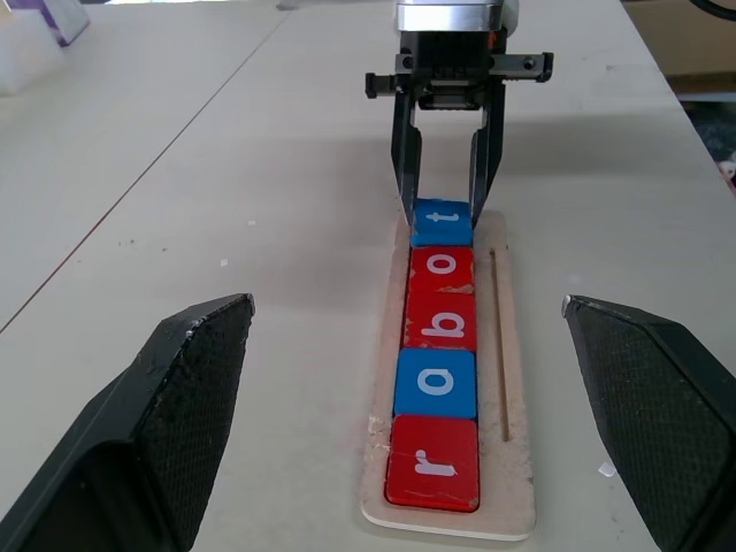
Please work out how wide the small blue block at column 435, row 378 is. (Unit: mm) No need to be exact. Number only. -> 31
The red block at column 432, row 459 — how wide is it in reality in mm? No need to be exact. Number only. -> 31
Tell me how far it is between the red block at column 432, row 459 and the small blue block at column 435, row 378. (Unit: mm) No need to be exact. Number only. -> 33
